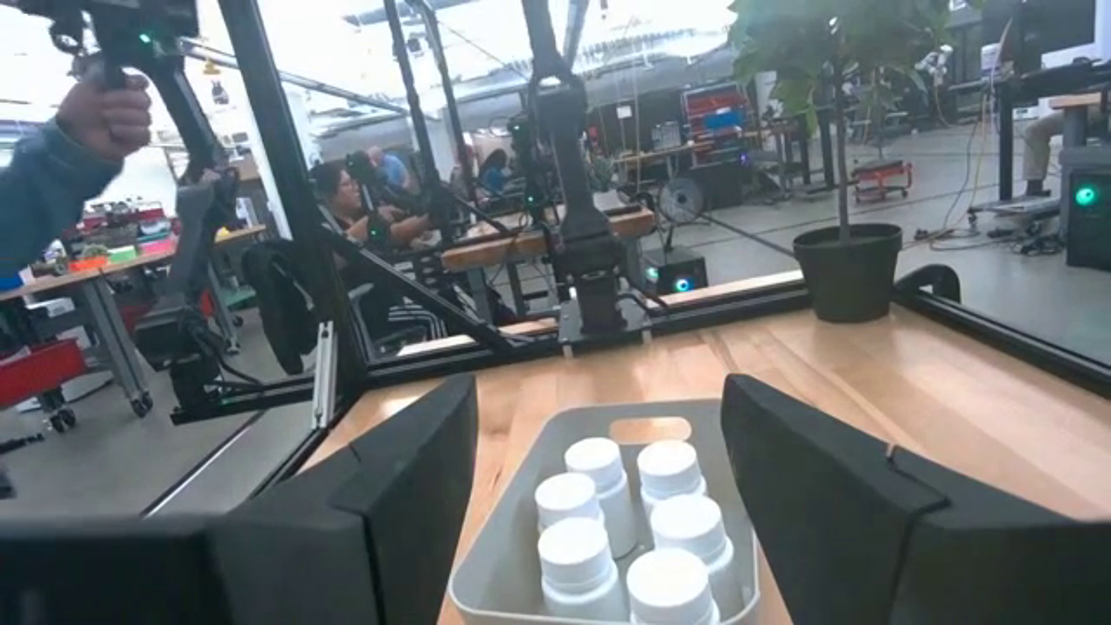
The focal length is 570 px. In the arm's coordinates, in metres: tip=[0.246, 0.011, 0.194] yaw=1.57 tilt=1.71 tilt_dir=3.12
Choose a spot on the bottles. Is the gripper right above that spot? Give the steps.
Bottles: at (627, 519)
Going straight down, the gripper lands: below the picture
Gap right in the picture ~ 0.000 m
Gap up in the picture ~ 0.230 m
Picture right, in the arm's axes = (cos(yaw), sin(yaw)) = (cos(1.57), sin(1.57)) = (0.001, 1.000)
Picture up, in the arm's axes = (-sin(yaw), cos(yaw)) = (-1.000, 0.001)
Move = gap right * picture right + gap up * picture up = 0.000 * (0.001, 1.000) + 0.230 * (-1.000, 0.001) = (-0.230, 0.000) m
New position = tip + move = (0.246, 0.011) + (-0.230, 0.000) = (0.016, 0.011) m
Length of the move = sqrt((-0.230)**2 + 0.000**2) = 0.230 m
Lined up (within 0.02 m)? 0.230 >= 0.02, so no
